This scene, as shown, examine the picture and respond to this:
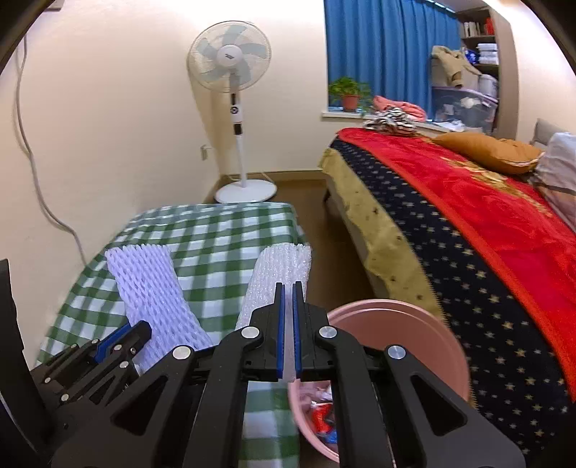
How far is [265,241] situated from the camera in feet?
1.396

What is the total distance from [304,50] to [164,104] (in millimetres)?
974

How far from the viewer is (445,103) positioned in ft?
4.918

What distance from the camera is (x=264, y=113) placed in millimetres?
1299

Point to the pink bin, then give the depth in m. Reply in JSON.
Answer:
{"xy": [413, 331], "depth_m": 0.293}

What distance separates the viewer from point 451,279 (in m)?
0.259

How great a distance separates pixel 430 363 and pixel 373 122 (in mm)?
886

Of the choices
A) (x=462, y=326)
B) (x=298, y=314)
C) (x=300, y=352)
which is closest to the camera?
(x=300, y=352)

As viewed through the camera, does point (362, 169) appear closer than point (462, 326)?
No

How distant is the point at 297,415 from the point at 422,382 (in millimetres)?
198

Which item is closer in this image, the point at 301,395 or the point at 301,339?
the point at 301,339

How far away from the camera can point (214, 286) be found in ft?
1.118

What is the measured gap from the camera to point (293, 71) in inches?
44.95

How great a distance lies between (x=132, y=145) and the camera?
21.07 inches

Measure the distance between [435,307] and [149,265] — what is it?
1.330ft

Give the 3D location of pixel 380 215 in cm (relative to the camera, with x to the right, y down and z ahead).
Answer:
(22.9, -5.2, 51.4)

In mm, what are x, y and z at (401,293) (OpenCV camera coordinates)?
(230, 114, 398)

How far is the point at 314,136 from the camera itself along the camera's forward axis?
56.16 inches
